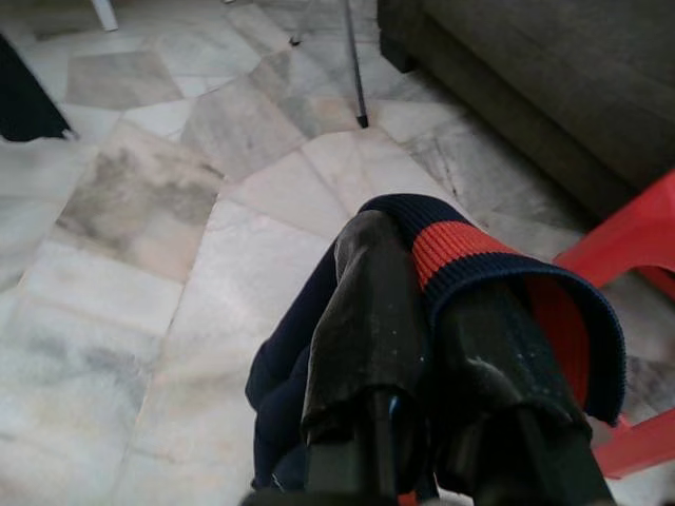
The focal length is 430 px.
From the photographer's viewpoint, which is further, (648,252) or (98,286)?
(98,286)

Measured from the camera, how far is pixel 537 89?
2.882 feet

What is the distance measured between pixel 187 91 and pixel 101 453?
2.941 feet

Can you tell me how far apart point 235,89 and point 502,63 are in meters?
0.69

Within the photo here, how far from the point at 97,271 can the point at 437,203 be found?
912mm

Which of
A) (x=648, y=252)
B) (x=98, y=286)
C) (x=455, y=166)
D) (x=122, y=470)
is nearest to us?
(x=648, y=252)

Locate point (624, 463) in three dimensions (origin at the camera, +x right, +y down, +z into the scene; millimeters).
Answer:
(477, 363, 718)

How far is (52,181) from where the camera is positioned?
95.3 centimetres

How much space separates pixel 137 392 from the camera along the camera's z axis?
73.1 centimetres

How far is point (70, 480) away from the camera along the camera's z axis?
2.150ft

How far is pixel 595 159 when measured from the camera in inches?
33.79

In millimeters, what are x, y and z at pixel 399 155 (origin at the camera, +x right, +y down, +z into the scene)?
(152, -236, 1099)

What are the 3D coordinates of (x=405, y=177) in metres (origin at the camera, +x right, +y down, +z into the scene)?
(0.161, -0.172, 1.058)

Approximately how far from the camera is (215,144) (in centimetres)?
105.9

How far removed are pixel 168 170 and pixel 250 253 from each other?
0.31 metres

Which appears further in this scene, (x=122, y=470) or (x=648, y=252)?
(x=122, y=470)

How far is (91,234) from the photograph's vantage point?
890 mm

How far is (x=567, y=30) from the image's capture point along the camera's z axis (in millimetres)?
801

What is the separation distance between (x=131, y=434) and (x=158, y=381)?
0.299ft

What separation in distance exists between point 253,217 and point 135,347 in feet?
1.16

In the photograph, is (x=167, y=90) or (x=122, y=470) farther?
(x=167, y=90)

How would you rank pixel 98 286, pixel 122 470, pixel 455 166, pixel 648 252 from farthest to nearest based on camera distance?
pixel 455 166, pixel 98 286, pixel 122 470, pixel 648 252

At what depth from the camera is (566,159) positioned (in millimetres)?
917
